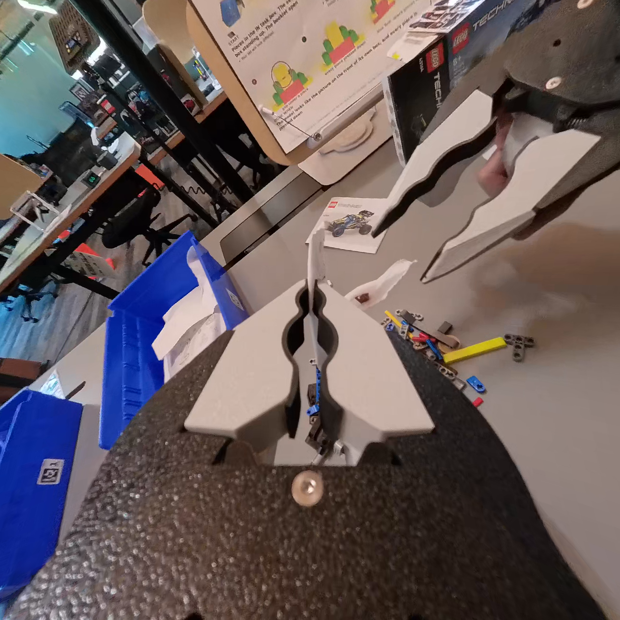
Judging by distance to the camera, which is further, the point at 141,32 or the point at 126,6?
the point at 126,6

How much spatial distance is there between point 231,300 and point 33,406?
438 mm

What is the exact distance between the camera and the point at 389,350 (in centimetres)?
8.8

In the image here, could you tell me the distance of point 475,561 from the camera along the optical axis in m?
0.041

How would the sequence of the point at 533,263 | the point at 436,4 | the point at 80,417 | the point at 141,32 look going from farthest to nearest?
the point at 141,32 → the point at 80,417 → the point at 436,4 → the point at 533,263

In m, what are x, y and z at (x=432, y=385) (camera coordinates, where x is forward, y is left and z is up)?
(0.076, -0.036, -0.022)

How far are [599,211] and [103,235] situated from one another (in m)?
2.632

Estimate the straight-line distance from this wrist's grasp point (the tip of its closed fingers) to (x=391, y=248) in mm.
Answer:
251

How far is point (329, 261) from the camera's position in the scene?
16.23 inches

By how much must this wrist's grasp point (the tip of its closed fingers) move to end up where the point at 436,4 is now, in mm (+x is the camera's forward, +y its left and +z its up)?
(171, -157, 365)

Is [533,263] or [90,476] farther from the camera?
[90,476]

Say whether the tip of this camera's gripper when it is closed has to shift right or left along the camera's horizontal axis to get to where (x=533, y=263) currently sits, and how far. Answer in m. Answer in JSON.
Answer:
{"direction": "right", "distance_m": 0.232}

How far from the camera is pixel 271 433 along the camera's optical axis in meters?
0.070

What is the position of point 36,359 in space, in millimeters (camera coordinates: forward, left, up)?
(2846, 2998, -539)

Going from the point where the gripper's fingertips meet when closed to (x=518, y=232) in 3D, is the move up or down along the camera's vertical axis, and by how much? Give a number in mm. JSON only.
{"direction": "up", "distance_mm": 31}

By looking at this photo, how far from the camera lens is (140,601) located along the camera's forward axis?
38 mm

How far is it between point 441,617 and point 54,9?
7316mm

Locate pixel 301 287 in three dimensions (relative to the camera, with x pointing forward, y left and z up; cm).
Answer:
(12.4, 0.4, 1.1)

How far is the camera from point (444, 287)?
30.3 centimetres

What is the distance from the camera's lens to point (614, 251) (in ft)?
0.792

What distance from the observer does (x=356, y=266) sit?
14.96 inches

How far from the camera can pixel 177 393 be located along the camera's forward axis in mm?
73

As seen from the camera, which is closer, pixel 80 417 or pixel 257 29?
pixel 257 29

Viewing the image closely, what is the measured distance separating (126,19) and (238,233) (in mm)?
5141

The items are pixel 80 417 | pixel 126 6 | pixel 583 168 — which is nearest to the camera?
pixel 583 168

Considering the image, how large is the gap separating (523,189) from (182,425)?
0.621 ft

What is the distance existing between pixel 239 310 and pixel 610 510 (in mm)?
404
